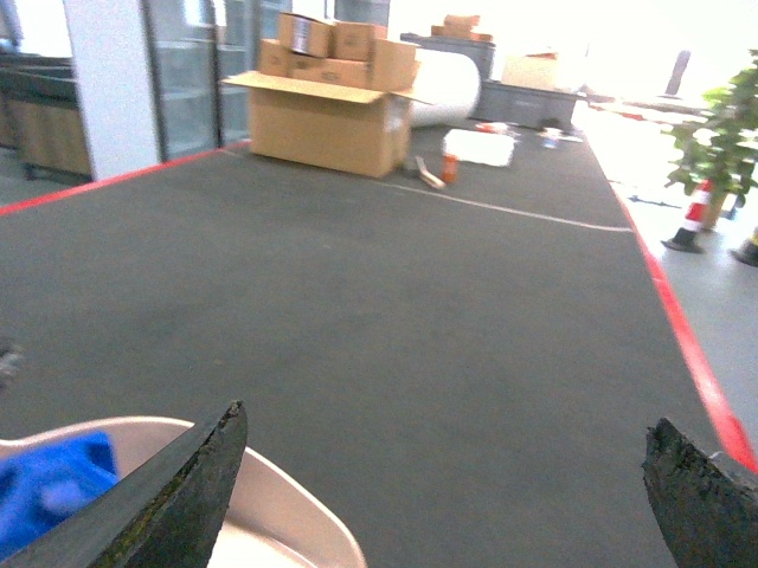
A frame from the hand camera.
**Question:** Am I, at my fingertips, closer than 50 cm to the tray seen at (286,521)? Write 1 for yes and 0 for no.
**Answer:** 1

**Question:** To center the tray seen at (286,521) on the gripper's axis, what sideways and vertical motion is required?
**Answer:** 6.6 cm left; 16.3 cm down

